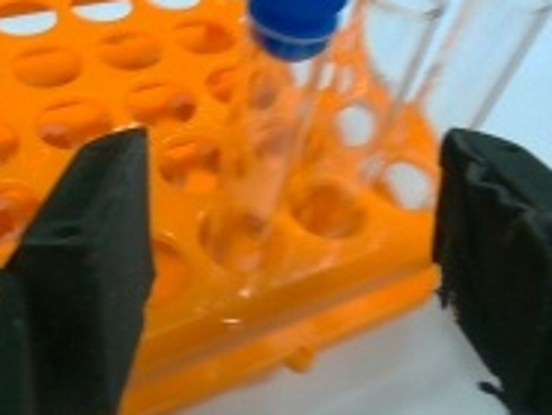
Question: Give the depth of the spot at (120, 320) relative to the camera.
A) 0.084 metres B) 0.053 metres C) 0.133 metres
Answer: A

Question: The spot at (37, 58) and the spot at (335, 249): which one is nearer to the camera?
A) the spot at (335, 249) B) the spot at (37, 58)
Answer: A

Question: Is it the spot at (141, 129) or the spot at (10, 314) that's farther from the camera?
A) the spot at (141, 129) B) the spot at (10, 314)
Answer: A

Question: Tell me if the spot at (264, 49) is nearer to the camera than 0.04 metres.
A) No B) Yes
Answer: A

